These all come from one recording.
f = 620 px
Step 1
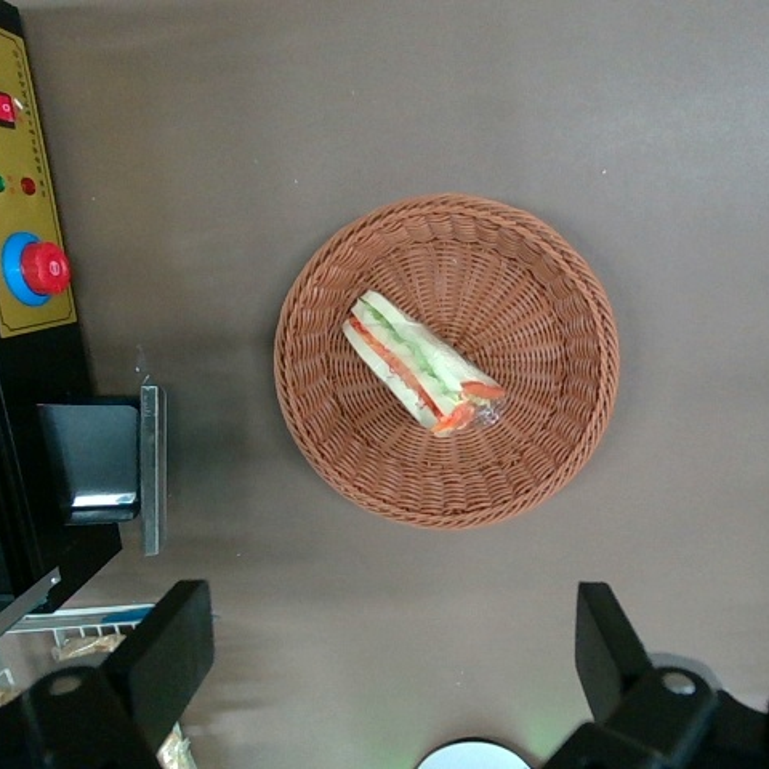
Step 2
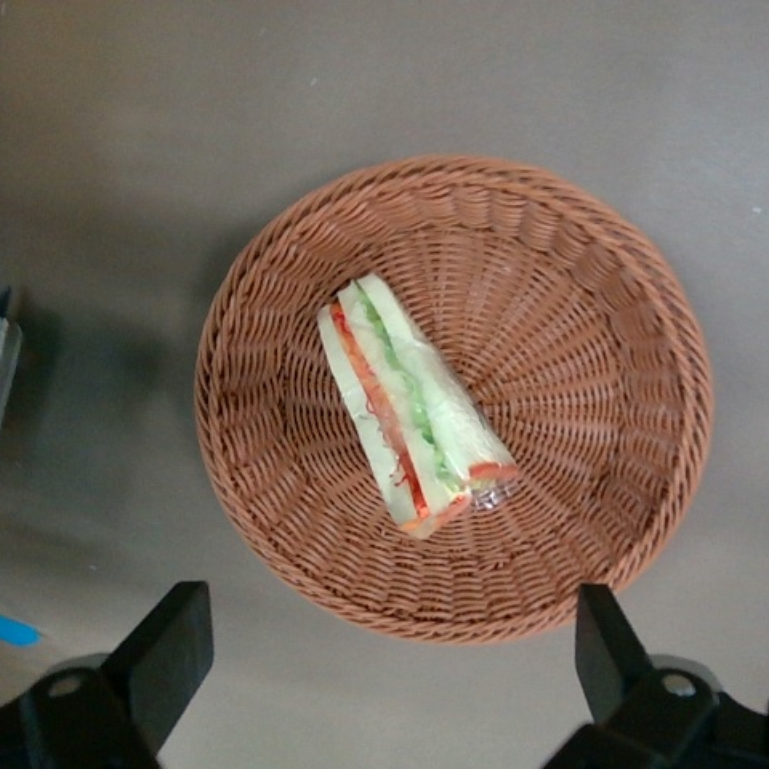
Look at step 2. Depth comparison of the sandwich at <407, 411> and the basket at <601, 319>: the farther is the basket.
